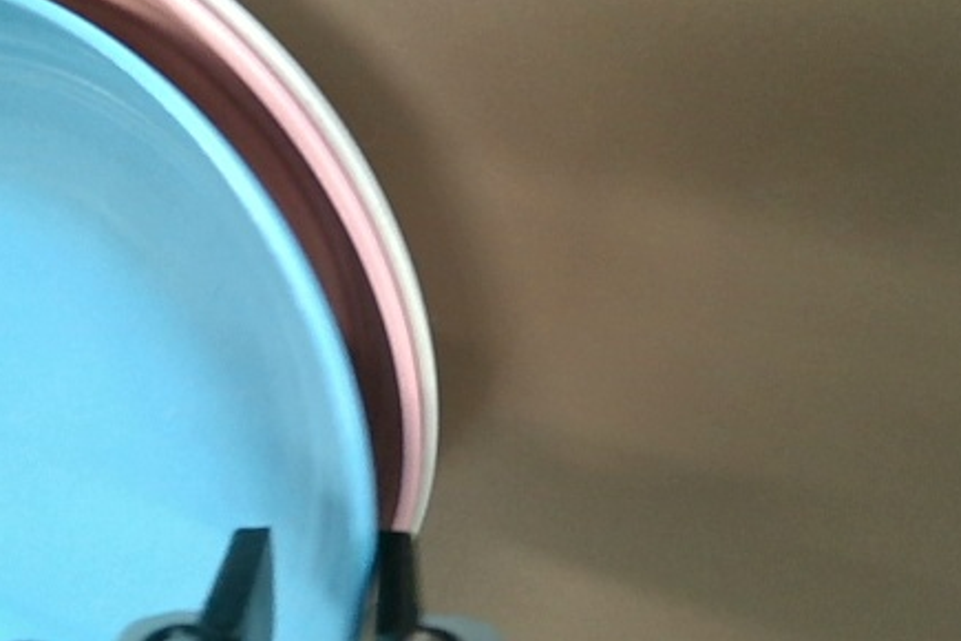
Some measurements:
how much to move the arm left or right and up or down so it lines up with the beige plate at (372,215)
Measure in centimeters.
right 0.9, up 7.1
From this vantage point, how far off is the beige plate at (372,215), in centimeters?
15.3
